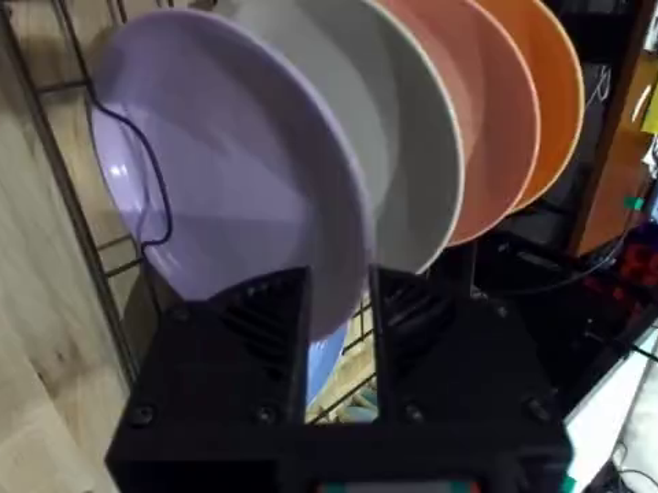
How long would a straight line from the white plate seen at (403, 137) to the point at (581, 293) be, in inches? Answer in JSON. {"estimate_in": 85.5}
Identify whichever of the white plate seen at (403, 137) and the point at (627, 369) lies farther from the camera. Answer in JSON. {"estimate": "point at (627, 369)"}
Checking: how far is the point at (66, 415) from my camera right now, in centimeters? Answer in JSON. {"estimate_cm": 33.5}
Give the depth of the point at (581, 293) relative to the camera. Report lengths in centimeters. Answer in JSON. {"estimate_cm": 213.2}
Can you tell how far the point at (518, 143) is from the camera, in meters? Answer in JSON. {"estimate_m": 0.289}
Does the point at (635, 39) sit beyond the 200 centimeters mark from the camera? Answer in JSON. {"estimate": false}
